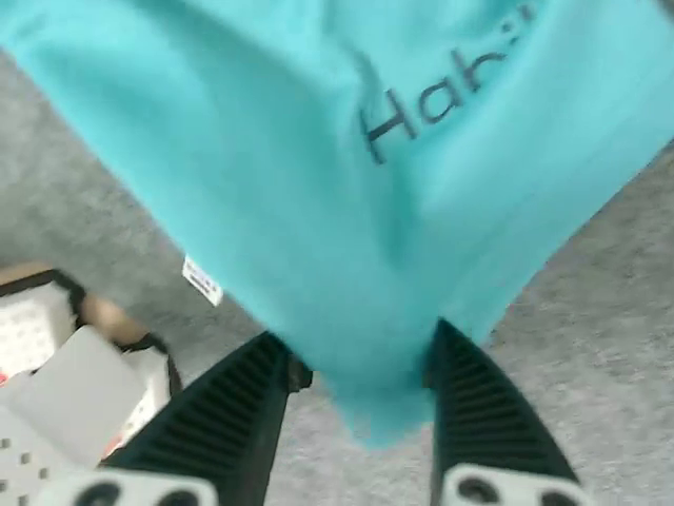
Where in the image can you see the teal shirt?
(316, 158)

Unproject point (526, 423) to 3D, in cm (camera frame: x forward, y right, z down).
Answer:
(8.9, 3.3, 3.2)

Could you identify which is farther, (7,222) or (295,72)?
(7,222)

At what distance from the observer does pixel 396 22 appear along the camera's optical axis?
135 mm

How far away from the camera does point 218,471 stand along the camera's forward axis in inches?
3.21

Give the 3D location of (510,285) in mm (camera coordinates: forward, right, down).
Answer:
(158, 54, 10)

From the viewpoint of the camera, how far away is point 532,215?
0.148 meters

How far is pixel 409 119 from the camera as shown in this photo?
0.470ft

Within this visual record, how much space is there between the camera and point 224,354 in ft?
0.765

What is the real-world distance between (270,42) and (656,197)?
0.137m

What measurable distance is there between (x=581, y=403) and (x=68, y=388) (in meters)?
0.223

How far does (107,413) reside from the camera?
20.8 centimetres

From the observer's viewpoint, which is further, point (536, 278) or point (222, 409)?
point (536, 278)

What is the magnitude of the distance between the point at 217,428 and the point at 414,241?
3.17 inches

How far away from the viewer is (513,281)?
15.8 centimetres

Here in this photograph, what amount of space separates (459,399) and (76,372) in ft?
0.589

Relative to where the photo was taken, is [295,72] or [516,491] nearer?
[516,491]

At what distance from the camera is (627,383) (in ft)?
0.667
